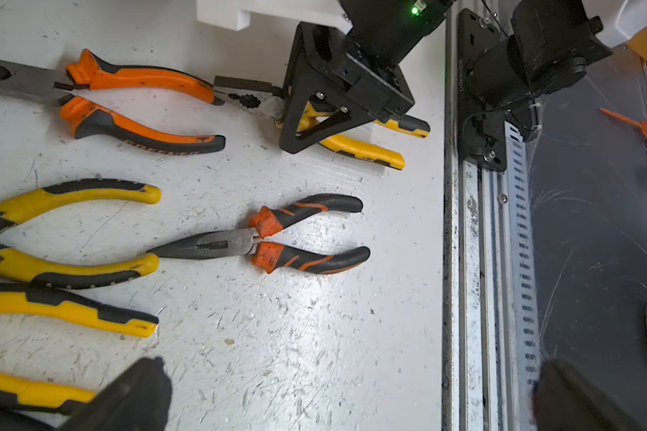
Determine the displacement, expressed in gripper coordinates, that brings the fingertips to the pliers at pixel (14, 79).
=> 19.2 cm to the left, then 2.8 cm up, then 15.1 cm forward.
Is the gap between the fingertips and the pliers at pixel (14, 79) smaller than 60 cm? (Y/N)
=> Y.
